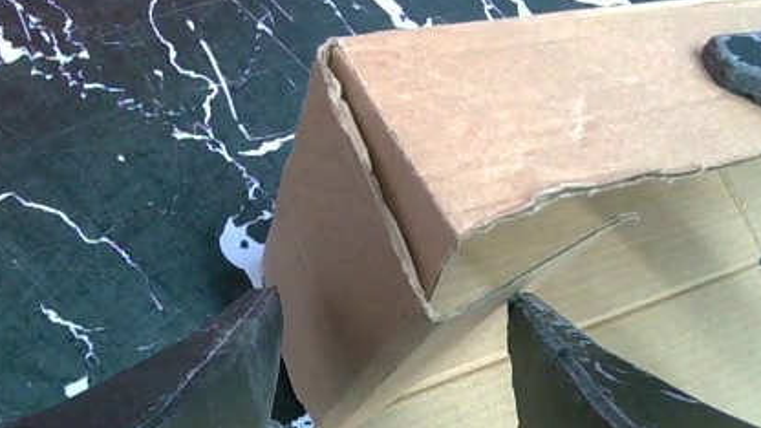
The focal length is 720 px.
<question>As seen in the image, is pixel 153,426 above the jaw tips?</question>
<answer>No.</answer>
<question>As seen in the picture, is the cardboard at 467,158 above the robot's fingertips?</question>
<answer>Yes.</answer>
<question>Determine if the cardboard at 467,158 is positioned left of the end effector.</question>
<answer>No.</answer>
